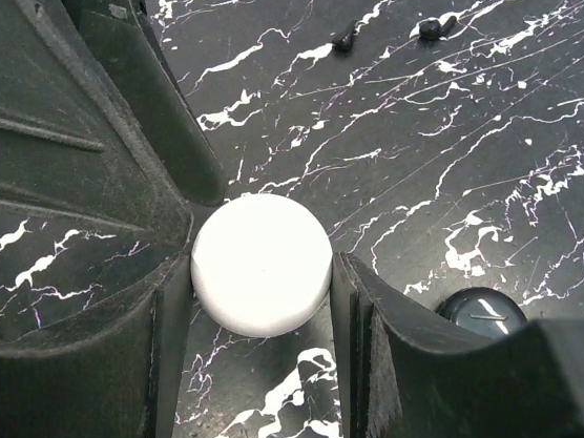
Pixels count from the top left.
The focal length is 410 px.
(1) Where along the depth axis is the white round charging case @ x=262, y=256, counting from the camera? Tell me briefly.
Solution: 13.4 cm or so.
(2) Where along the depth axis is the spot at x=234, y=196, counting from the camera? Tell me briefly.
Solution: 28.6 cm or so.
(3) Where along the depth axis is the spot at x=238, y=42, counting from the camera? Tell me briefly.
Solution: 33.6 cm or so.
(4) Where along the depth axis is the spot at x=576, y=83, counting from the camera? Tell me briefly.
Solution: 30.1 cm or so.
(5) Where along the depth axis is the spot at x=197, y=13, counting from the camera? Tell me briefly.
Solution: 35.2 cm or so.
